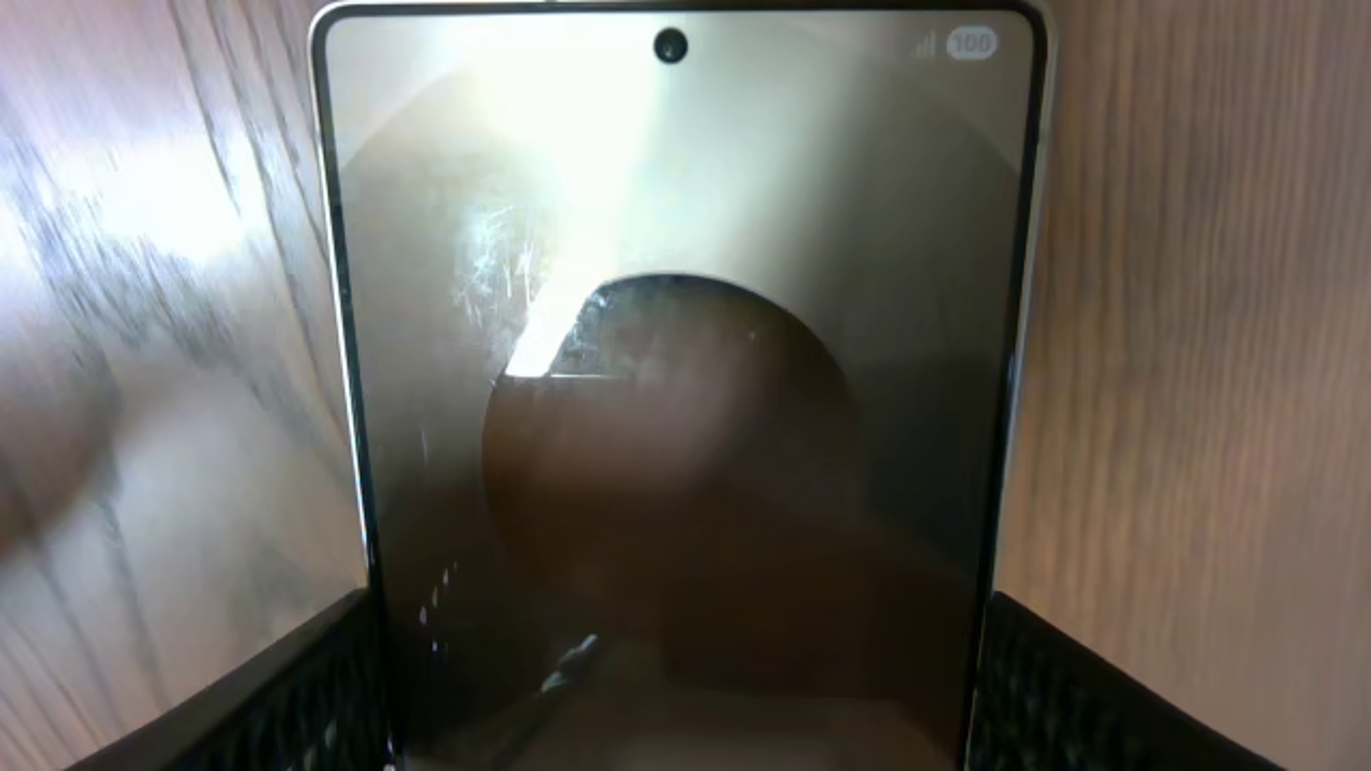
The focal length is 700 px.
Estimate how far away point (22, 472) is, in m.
0.179
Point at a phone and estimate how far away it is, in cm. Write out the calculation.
Location: (682, 202)
Edges: (347, 386), (1013, 384)
Size in pixels = √((1013 - 347)² + (386 - 384)²) = 666 px
Physical size ≈ 8.2 cm
Depth = focal length × physical size / size in pixels = 700 × 8.2 / 666 = 8.6 cm
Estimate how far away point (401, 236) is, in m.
0.082
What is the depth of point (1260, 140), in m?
0.226
